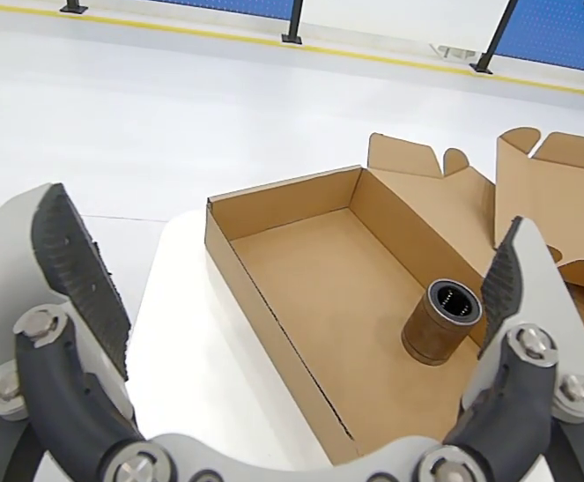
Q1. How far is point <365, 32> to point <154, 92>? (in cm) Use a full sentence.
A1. The real-world distance between point <365, 32> and point <154, 92> is approximately 153.2 cm.

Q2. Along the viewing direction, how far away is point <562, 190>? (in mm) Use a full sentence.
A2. The z-distance from the camera to point <562, 190> is 613 mm.

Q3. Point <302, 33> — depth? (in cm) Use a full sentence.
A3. The range from the camera to point <302, 33> is 267.4 cm.

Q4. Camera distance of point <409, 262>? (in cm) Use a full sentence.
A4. The range from the camera to point <409, 262> is 49.3 cm.

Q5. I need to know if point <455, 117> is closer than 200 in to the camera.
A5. Yes.

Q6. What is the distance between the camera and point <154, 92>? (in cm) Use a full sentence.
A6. Point <154, 92> appears at a camera distance of 189.9 cm.

